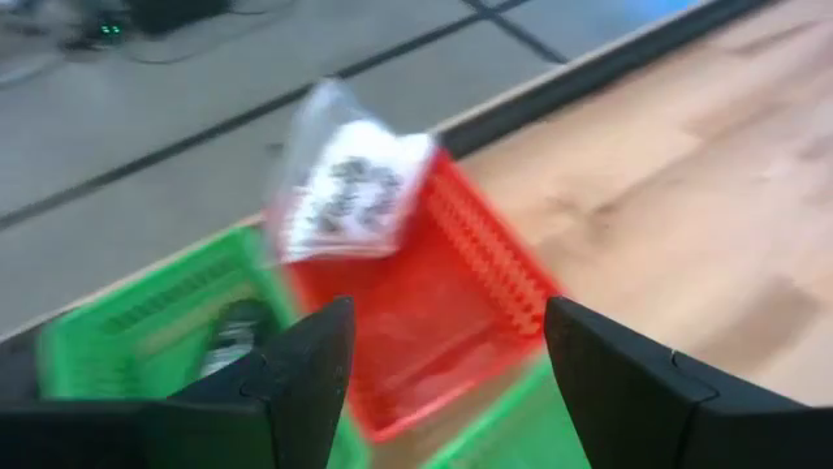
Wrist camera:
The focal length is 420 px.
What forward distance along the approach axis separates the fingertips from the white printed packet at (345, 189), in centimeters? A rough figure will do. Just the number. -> 12
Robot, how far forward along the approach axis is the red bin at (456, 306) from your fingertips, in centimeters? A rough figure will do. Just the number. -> 14
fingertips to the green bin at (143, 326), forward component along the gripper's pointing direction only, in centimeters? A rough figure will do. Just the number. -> 11
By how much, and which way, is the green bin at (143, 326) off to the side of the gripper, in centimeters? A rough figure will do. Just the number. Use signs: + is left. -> 17
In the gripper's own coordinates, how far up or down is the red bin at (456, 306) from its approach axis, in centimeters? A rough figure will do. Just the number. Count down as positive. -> 7
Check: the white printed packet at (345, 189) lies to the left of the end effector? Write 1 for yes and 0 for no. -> 1
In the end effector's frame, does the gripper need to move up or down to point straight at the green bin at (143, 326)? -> down
